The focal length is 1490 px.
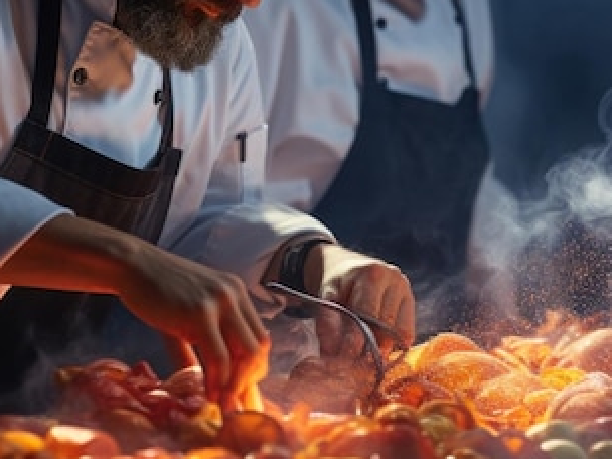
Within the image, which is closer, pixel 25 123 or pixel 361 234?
pixel 25 123

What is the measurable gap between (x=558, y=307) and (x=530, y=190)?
6.91 feet

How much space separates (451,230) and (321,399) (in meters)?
2.12

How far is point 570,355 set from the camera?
99.3 inches

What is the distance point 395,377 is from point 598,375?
30cm

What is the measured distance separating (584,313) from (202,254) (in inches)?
30.2

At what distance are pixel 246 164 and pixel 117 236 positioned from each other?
40.3 inches

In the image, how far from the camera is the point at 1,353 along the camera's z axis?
2.53m

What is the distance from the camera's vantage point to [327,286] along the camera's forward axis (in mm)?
2427

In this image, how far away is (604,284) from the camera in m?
3.07

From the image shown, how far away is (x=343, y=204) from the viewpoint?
4.08 metres

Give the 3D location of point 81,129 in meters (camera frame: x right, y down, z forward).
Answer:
(-0.38, -0.17, 2.47)

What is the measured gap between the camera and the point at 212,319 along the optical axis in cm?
177

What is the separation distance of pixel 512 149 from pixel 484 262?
55.9 inches

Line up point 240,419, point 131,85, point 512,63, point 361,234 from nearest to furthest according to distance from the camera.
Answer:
1. point 240,419
2. point 131,85
3. point 361,234
4. point 512,63

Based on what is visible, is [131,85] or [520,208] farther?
[520,208]

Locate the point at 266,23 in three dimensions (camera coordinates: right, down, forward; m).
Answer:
(-0.10, -0.54, 3.89)

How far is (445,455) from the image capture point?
1725 millimetres

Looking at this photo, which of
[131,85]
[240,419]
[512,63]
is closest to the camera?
[240,419]

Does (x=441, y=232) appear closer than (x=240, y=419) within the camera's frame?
No

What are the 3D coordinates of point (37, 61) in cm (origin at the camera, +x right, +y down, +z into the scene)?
(-44, -28, 242)

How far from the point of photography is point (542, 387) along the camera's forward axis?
7.27 feet

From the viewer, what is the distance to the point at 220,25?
2.44 m
